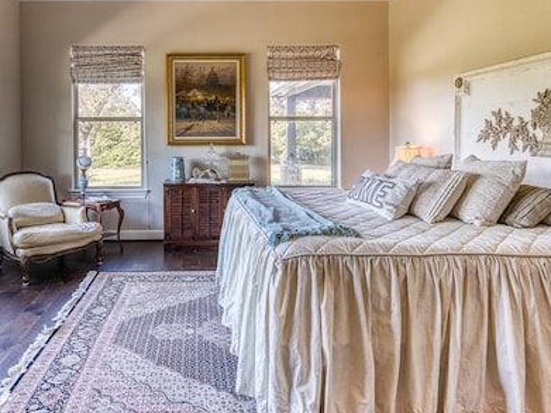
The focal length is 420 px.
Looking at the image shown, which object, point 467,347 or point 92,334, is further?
point 92,334

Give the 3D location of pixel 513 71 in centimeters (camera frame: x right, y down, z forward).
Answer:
(184, -107, 364)

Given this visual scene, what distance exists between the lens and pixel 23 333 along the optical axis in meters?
2.67

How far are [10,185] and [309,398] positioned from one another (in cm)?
395

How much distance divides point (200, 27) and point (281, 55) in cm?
109

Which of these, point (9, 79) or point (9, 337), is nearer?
point (9, 337)

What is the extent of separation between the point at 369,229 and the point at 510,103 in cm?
213

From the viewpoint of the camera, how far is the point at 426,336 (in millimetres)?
1890

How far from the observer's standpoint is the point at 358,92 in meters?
5.71

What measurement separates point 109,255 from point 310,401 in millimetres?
3540

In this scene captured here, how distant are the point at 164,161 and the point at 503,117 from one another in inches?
145

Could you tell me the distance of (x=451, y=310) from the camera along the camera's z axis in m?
1.91

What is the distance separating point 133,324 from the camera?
9.42 feet

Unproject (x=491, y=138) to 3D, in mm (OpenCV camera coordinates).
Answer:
(1804, -586, 3932)

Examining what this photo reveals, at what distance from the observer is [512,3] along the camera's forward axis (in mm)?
3706

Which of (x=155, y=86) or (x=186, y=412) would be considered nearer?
(x=186, y=412)

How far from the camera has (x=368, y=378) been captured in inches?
72.1

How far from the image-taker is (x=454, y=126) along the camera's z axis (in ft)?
14.4

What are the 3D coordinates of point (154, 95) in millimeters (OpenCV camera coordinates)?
(-1579, -1443, 5260)

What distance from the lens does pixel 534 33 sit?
11.6 ft

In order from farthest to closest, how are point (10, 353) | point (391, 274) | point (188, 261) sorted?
1. point (188, 261)
2. point (10, 353)
3. point (391, 274)

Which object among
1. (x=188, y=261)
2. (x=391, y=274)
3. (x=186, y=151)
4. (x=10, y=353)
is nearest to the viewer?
(x=391, y=274)

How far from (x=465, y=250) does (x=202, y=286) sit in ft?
7.64
